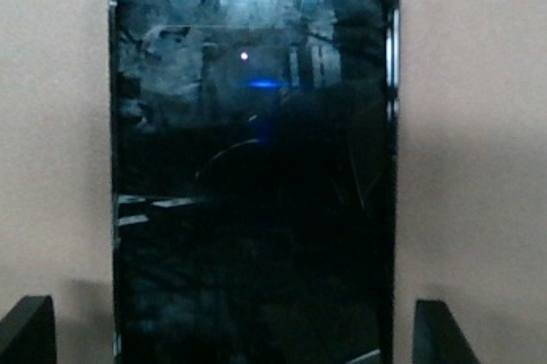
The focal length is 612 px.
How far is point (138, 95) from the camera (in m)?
0.153
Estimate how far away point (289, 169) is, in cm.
15.3
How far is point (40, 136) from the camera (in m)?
0.165
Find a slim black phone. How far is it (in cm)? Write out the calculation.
Position in the image: (253, 232)
Endpoints: (112, 224), (394, 224)
Size in the image = 394 - 112 = 282 px
True size ≈ 7.2 cm
Distance = focal length * true size / size in the image = 612 * 7.2 / 282 = 15.6 cm
